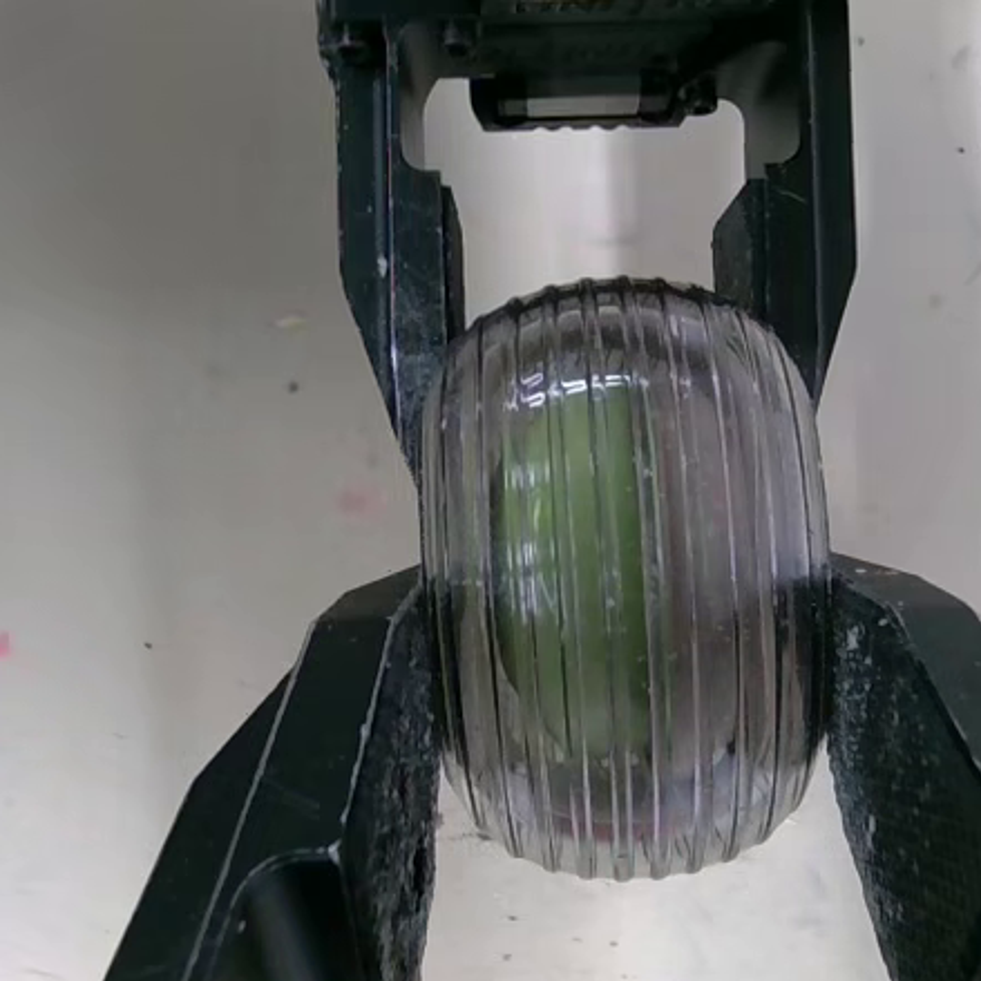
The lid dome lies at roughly 8.4 centimeters from the camera.
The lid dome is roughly 4.2 centimeters across.
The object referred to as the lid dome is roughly 6.5 centimeters long.
